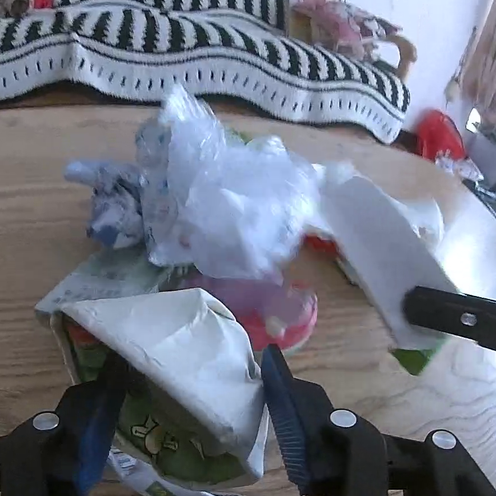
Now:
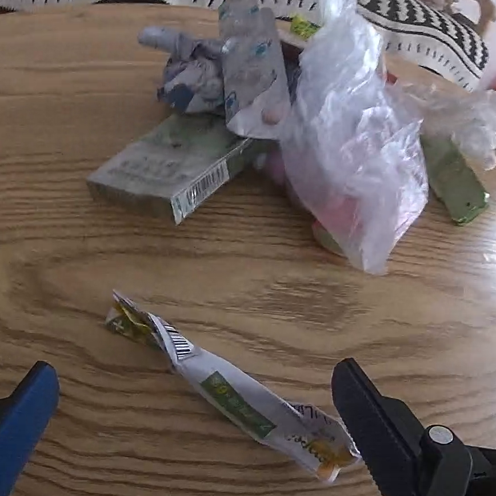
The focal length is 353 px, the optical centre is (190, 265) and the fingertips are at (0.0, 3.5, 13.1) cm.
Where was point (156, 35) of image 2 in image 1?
[79, 170]
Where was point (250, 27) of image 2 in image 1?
[159, 158]
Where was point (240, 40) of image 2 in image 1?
[152, 172]
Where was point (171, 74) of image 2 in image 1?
[97, 210]
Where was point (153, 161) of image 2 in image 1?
[93, 290]
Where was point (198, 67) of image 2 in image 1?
[120, 205]
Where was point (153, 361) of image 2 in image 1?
[105, 475]
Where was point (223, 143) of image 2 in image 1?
[151, 273]
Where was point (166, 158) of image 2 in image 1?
[103, 286]
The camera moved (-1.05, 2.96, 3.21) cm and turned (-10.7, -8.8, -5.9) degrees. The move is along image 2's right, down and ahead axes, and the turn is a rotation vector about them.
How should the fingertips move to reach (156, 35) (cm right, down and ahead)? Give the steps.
In image 1: (79, 170)
Lens distortion: too large to triangulate
Depth by eye ~ 17.2 cm
Right of the camera ~ -2.0 cm
Down from the camera ~ -13.4 cm
Offset = (right, down, depth) - fingertips = (-2.0, -13.4, 17.2) - (0.0, 3.5, 13.1) = (-2.0, -16.9, 4.1) cm
Would closing now pinch that exact spot? no
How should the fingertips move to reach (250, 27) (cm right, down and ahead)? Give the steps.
In image 1: (159, 158)
Lens distortion: too large to triangulate
Depth by eye ~ 16.0 cm
Right of the camera ~ 3.3 cm
Down from the camera ~ -13.1 cm
Offset = (right, down, depth) - fingertips = (3.3, -13.1, 16.0) - (0.0, 3.5, 13.1) = (3.3, -16.6, 2.9) cm
Would closing now pinch that exact spot? no
